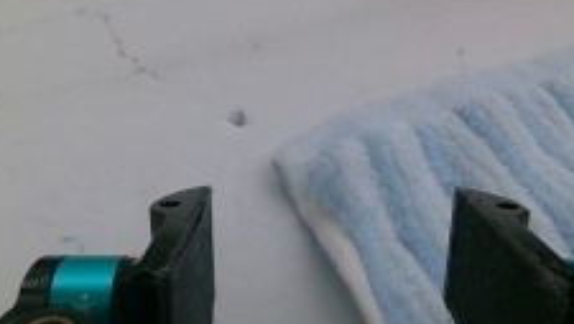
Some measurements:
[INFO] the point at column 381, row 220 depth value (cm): 15
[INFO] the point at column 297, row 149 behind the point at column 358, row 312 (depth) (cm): 3
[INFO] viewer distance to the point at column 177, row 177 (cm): 15
